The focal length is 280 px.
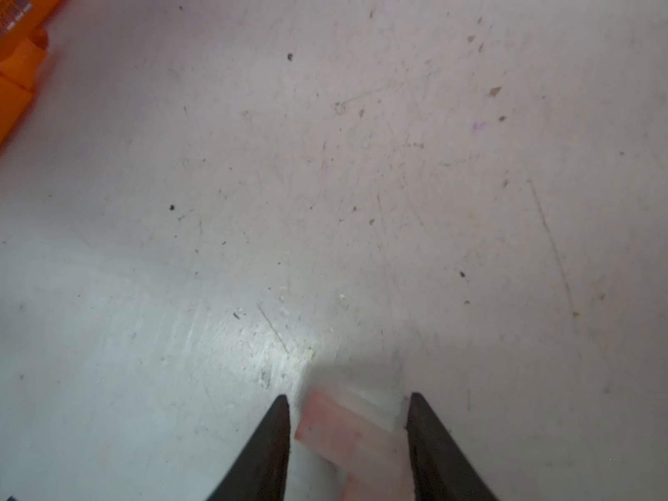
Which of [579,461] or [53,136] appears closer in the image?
[579,461]

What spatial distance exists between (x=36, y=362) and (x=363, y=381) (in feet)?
0.48

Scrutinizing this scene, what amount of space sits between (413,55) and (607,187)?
0.08m

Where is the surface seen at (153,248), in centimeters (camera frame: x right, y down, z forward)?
(-7.5, -0.1, 11.9)

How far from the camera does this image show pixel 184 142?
119 millimetres

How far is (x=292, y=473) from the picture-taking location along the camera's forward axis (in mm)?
105

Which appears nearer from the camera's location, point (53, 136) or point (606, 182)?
point (606, 182)

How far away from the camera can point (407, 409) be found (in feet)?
0.32

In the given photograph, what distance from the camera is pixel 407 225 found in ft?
0.33

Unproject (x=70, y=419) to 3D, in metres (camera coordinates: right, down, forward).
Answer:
(-0.112, 0.068, 0.124)

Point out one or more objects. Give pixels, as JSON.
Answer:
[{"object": "pale pink cap", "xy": [334, 429]}]

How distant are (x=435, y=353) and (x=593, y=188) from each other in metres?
0.07

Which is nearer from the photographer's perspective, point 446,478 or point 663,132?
point 446,478

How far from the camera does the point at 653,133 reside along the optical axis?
0.09m

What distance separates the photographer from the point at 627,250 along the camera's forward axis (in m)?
0.09

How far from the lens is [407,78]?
0.335ft

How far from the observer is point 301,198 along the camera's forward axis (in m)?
0.11

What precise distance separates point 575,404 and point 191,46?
19.0 cm
